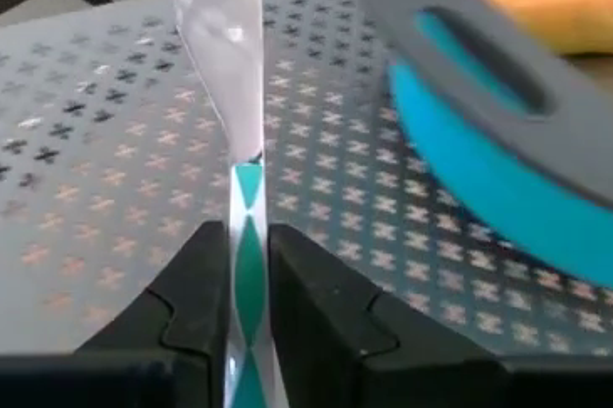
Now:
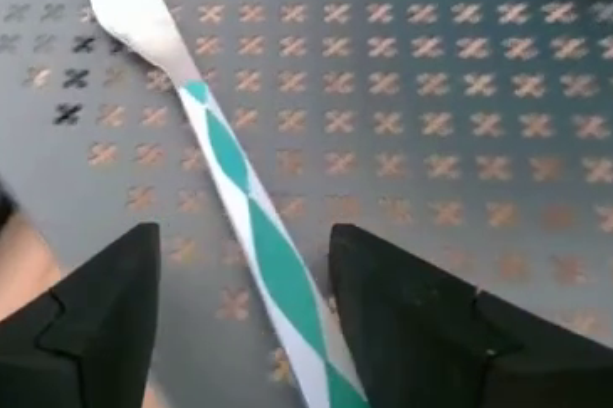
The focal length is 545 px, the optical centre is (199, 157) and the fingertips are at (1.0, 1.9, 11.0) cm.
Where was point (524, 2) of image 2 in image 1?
[395, 225]
